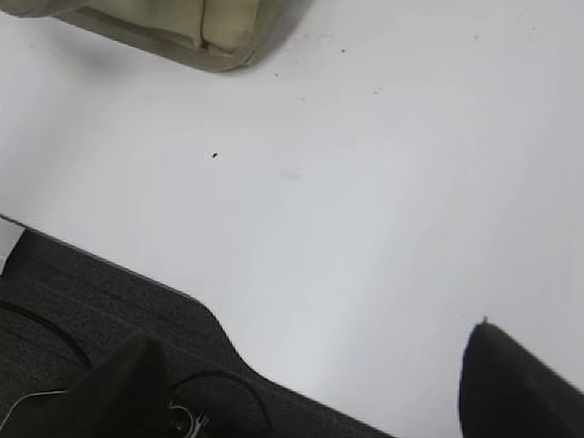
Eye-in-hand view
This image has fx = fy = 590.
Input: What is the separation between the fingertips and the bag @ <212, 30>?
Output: Around 0.282 m, I'd say.
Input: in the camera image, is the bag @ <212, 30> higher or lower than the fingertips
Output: The bag @ <212, 30> is higher in the camera image.
